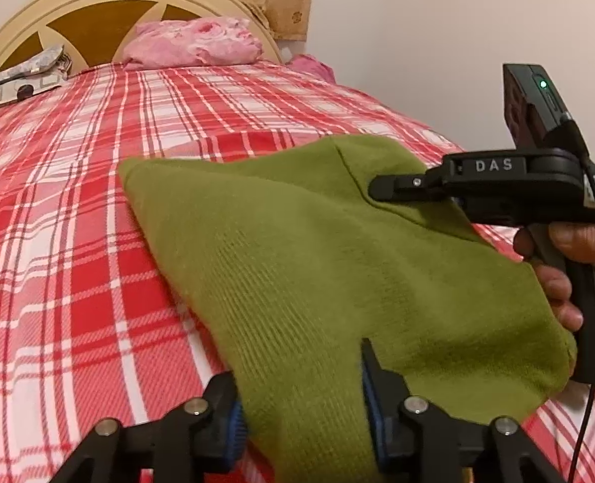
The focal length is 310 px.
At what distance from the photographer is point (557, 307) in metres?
0.136

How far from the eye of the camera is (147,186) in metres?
0.200

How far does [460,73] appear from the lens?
1.227 m

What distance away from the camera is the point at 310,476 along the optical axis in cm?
6.8

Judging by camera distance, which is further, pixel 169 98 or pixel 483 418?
pixel 169 98

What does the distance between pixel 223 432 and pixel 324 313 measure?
56 mm

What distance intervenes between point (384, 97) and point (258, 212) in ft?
6.315

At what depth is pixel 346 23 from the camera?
1579mm

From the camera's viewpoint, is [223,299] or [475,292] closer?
[223,299]

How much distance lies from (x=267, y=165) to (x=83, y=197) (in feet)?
0.631

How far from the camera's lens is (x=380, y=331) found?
0.441 feet

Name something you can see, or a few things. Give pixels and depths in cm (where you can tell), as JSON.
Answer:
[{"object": "grey patterned cloth", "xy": [39, 64]}, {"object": "round cream headboard", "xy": [79, 28]}, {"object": "pink pillow", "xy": [195, 43], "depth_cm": 94.7}, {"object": "green knitted garment", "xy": [315, 254]}]

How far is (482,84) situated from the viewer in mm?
1139

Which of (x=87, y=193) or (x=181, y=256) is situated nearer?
(x=181, y=256)

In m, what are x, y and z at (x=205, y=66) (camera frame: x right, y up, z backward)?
(-0.344, 0.657, -0.973)

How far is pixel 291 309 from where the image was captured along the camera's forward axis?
0.350 feet

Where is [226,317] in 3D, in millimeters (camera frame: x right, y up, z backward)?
(-27, -28, -111)

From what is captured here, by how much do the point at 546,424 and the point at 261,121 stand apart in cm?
52.2
